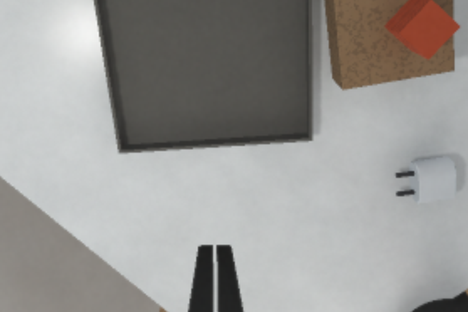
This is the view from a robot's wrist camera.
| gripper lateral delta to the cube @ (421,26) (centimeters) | right by 13.9 |
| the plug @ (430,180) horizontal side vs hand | right |
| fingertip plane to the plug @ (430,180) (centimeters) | 24.3 |
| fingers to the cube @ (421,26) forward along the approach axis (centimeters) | 19.7 |
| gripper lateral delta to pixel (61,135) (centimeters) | left by 13.5 |
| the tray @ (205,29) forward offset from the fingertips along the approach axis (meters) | 0.260 |
